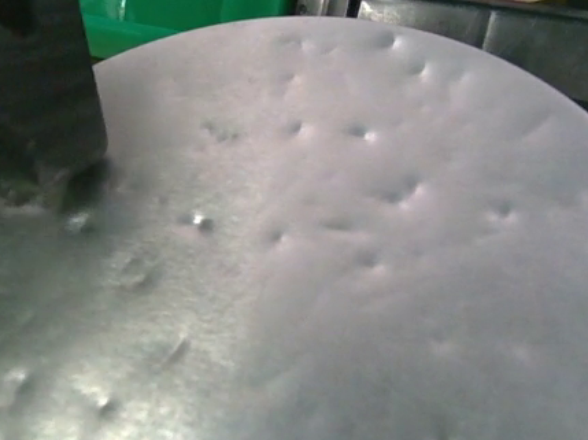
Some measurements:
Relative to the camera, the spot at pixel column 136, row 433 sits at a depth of 4.4cm.
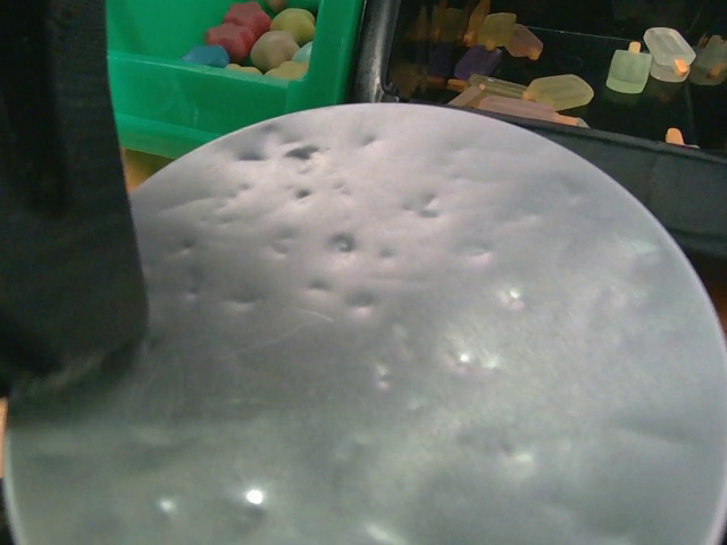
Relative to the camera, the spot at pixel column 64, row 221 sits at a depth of 4.6cm.
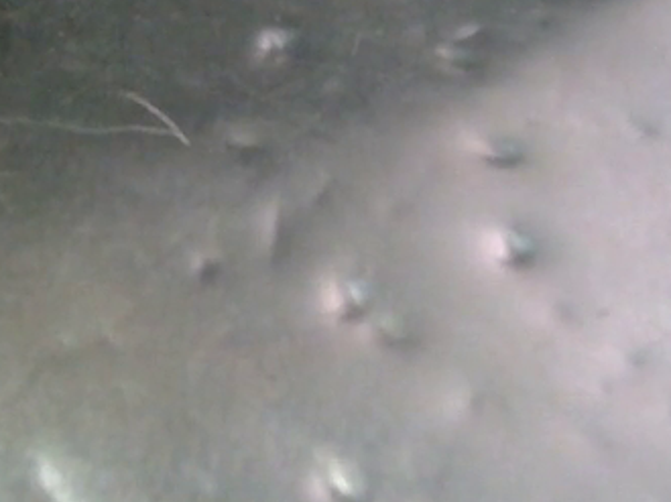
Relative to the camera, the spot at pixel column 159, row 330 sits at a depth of 4.2cm.
